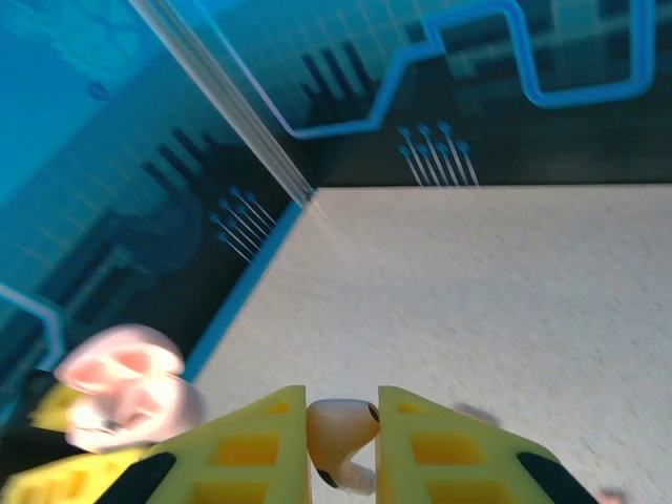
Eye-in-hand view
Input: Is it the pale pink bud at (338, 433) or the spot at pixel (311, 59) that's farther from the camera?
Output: The spot at pixel (311, 59) is the farther one.
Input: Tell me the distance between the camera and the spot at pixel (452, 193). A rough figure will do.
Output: Estimated at 72 cm.
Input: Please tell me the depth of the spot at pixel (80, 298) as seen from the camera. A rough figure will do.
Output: 67 cm.
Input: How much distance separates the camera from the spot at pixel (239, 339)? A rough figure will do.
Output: Looks like 77 cm.
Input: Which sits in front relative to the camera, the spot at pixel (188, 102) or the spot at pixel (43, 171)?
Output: That's the spot at pixel (43, 171).
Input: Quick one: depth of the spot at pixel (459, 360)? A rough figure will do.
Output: 53 cm, roughly.
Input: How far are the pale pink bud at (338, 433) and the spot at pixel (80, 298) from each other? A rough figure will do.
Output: They're about 73 cm apart.
